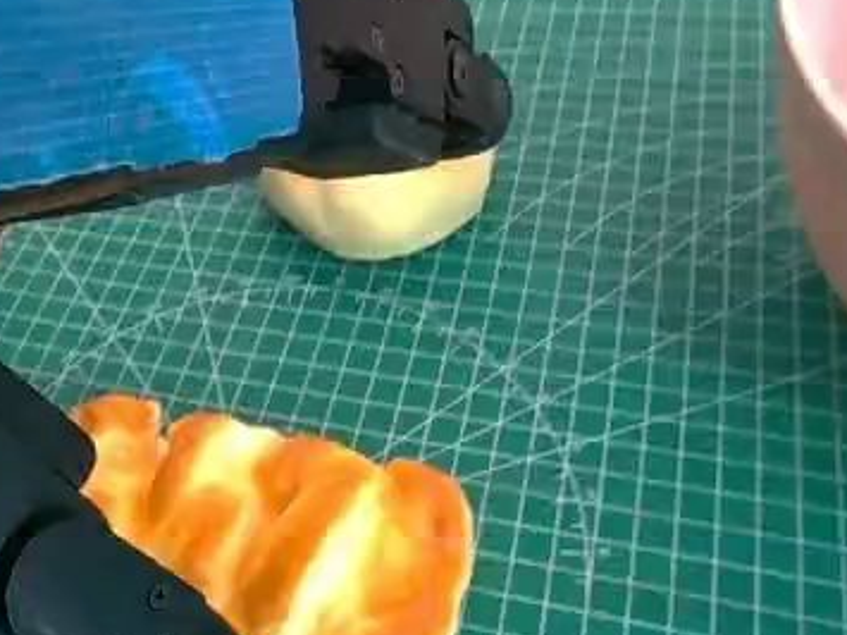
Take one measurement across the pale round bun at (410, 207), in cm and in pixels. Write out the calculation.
Actual size ≈ 6.3 cm
Edges: (283, 218), (482, 201)
Size in the image = √((482 - 283)² + (218 - 201)²) = 200 px
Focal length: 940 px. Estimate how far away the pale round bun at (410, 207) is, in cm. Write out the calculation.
Depth = focal length × actual size / size in the image = 940 × 6.3 / 200 = 29.6 cm
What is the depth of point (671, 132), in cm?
31.6
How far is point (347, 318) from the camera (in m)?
0.289
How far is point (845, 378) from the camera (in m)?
0.251
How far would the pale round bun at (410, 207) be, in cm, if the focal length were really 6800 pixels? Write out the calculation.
Depth = focal length × actual size / size in the image = 6800 × 6.3 / 200 = 214.2 cm
